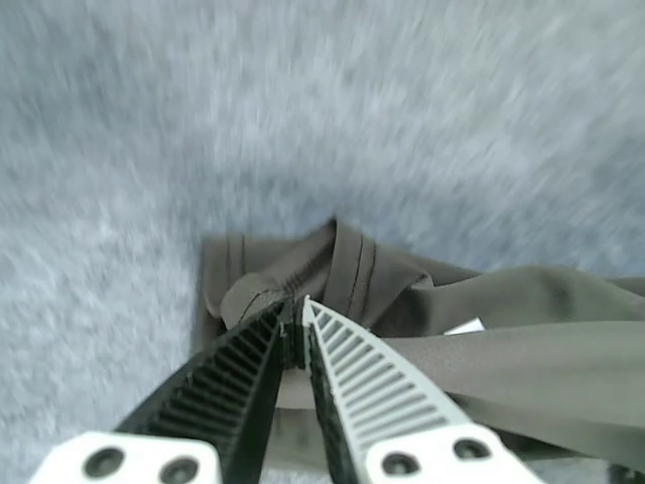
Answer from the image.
<question>Checking: how far is the point at (348, 269) from my camera right now? A rough figure will do. Say it as you would aloud.</question>
<answer>two hundred one millimetres</answer>
<question>Estimate the camera's range to the point at (499, 201). A rough figure will do. Say it as you would aloud.</question>
<answer>two hundred seventeen millimetres</answer>
<question>Tell me the distance from the viewpoint to the point at (335, 348). A rough figure will do. Say it as you would aloud.</question>
<answer>one hundred six millimetres</answer>
<question>What's the range from the camera to the point at (584, 87)? A rough figure will do. Say it as you would aloud.</question>
<answer>two hundred ten millimetres</answer>
